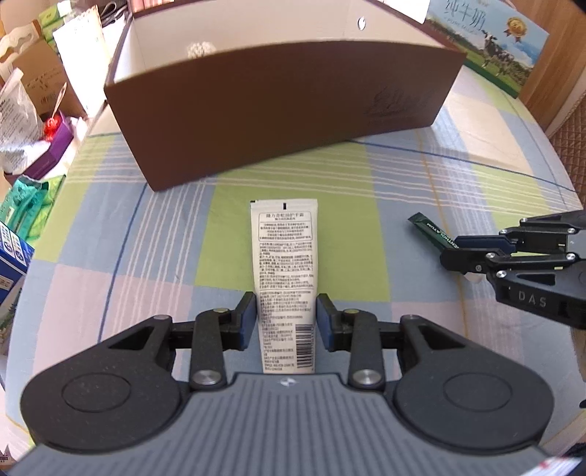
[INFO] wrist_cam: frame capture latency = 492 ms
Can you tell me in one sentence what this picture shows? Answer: A black gripper is positioned around a slim white packet covered in printed text on a striped tabletop, with an open brown box behind it and another black gripper holding a small dark object on the right.
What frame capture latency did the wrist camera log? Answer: The logged frame capture latency was 492 ms.
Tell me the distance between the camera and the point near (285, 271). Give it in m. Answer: 0.161 m
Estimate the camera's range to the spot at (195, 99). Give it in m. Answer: 0.169 m
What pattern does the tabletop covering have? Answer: Multicoloured pastel stripes
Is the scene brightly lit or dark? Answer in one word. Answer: Bright
